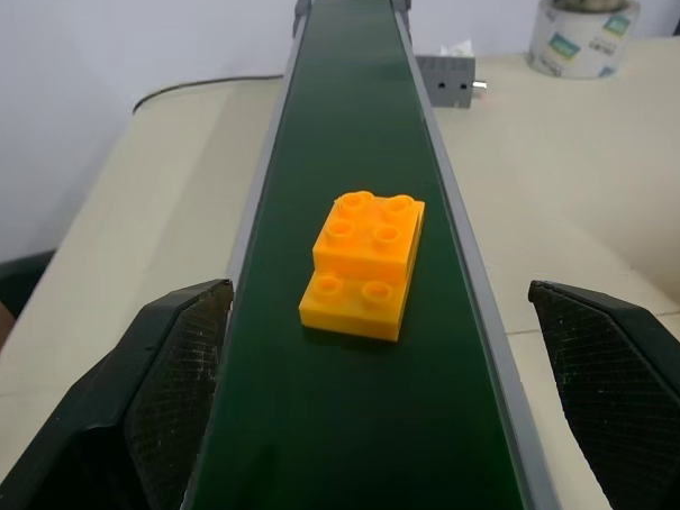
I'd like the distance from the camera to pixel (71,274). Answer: I'd estimate 28.3 centimeters.
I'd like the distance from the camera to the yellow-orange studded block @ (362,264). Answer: I'd estimate 13.0 centimeters.
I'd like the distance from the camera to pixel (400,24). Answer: I'd estimate 38.2 centimeters.
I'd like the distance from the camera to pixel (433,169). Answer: I'd estimate 20.0 centimeters.
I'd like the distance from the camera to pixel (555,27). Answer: I'd estimate 43.8 centimeters.
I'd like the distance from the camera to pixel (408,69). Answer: I'd estimate 29.5 centimeters.
